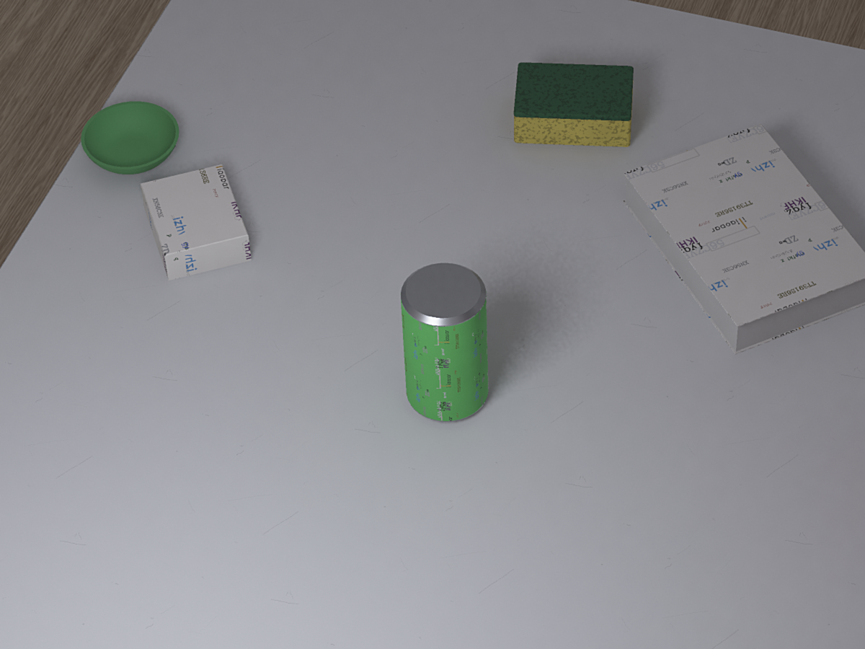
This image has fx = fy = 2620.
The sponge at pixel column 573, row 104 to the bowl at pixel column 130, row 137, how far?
0.4 m.
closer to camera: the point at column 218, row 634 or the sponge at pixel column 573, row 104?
The point at column 218, row 634.
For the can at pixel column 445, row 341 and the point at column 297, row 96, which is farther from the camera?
The point at column 297, row 96.
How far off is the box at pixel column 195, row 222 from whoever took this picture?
2.2 m.
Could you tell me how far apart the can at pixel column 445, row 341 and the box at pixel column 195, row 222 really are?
0.3 m.
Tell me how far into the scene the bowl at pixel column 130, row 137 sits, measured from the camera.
2.3 m.
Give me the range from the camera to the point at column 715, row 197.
2.2 m.
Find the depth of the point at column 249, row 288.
2.2 m.
